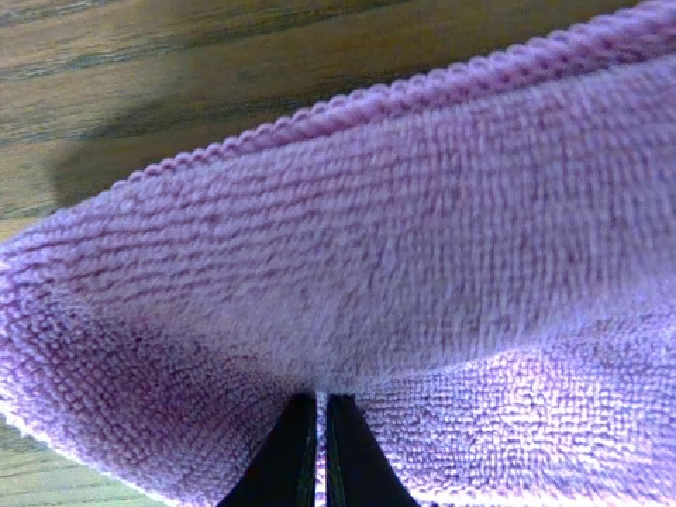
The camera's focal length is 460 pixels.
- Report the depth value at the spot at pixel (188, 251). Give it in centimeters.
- 6.9 centimeters, roughly.
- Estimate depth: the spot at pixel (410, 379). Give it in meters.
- It's 0.085 meters away.
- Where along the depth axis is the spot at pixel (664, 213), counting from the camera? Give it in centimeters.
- The camera is 6.7 centimeters from the spot at pixel (664, 213).
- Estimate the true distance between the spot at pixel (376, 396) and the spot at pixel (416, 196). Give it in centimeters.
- My estimate is 4.2 centimeters.
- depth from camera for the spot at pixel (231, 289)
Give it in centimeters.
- 7.1 centimeters, roughly.
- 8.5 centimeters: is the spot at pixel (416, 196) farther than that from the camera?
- No
